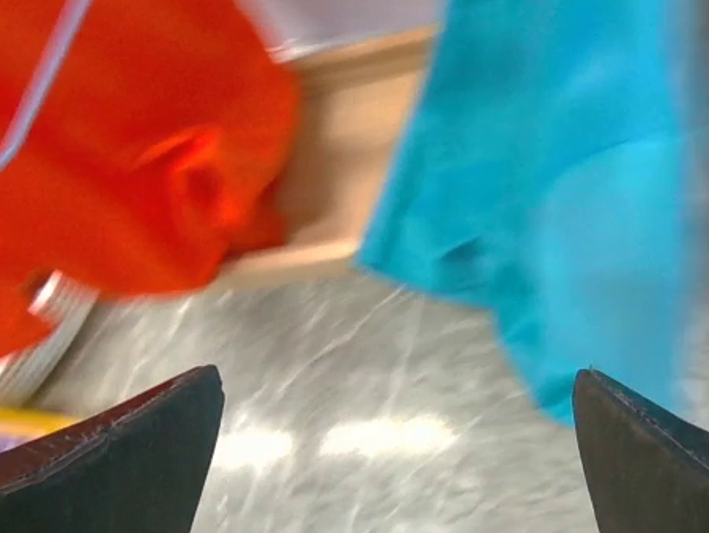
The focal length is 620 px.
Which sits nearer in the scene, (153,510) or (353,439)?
(153,510)

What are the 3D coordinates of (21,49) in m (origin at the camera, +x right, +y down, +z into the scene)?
(-0.226, -0.147, 0.452)

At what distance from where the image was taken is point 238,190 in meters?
0.54

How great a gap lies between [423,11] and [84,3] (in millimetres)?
365

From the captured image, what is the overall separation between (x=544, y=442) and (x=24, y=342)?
1.333 ft

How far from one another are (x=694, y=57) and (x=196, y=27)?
0.47 m

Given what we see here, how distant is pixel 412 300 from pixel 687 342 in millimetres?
248

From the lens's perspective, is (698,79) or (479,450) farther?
(698,79)

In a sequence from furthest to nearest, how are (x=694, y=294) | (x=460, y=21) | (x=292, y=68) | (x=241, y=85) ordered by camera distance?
1. (x=292, y=68)
2. (x=241, y=85)
3. (x=460, y=21)
4. (x=694, y=294)

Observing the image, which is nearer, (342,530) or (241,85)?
(342,530)

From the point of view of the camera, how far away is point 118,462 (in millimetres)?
102

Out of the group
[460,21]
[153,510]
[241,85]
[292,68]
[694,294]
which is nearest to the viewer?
[153,510]

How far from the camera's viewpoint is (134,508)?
0.11 metres

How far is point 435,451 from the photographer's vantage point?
1.759 ft

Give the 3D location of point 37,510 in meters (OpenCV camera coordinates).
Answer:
(-0.041, 0.032, 0.082)

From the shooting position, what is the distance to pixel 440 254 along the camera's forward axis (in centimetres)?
53.8

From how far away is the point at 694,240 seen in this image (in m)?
0.52

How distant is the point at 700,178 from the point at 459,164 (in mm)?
218

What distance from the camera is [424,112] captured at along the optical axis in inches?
21.87

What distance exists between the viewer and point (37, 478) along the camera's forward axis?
84mm

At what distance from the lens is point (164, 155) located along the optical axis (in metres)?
0.53

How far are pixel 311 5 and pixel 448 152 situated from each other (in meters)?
0.28

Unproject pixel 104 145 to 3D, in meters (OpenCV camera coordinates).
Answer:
(-0.199, -0.096, 0.523)
